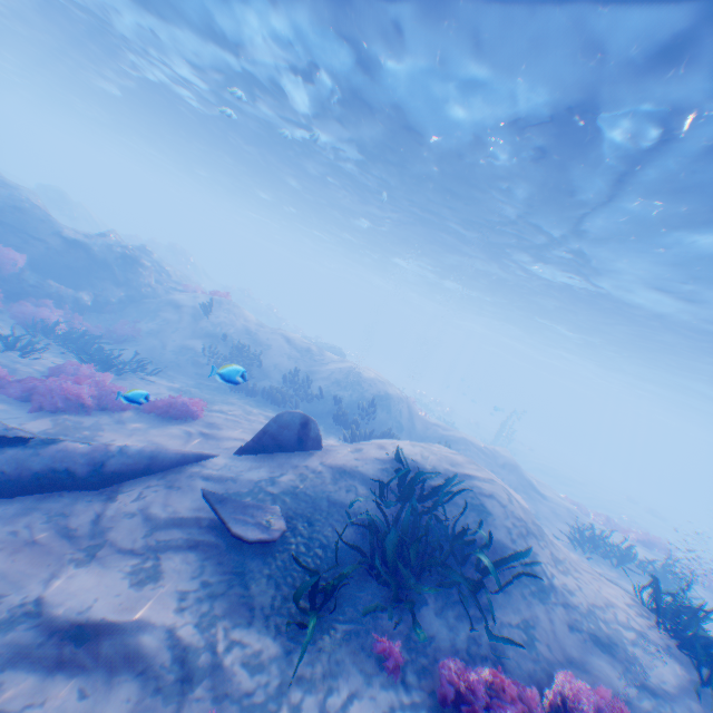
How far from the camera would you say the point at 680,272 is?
1489cm

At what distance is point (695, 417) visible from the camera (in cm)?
4791

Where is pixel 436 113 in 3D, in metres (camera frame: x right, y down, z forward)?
(2.71, -8.28, 12.12)

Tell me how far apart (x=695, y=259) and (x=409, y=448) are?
546 inches

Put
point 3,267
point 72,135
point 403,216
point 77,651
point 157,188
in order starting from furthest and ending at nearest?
point 157,188 > point 72,135 > point 403,216 > point 3,267 > point 77,651

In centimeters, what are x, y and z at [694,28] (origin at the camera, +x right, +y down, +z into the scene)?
(626, -607, 660)

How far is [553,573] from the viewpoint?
643 cm

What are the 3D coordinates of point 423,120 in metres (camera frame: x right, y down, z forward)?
(2.43, -8.48, 12.84)

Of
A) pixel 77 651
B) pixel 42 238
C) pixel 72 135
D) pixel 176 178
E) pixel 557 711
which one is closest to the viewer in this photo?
pixel 77 651

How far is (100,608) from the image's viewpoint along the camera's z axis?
13.4 ft

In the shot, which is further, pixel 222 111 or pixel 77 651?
pixel 222 111

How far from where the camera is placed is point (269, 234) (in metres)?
65.1

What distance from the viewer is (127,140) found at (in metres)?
40.6

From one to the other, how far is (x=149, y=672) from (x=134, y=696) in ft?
0.68

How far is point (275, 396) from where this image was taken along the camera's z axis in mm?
14469

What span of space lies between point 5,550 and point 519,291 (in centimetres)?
3022

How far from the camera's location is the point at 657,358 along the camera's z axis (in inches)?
1131

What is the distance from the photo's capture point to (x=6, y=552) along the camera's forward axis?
4594 mm

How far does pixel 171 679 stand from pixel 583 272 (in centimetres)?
2247

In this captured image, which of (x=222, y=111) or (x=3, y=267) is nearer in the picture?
(x=3, y=267)

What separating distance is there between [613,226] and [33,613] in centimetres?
1858

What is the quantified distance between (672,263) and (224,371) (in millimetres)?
17610

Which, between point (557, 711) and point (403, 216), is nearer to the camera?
point (557, 711)
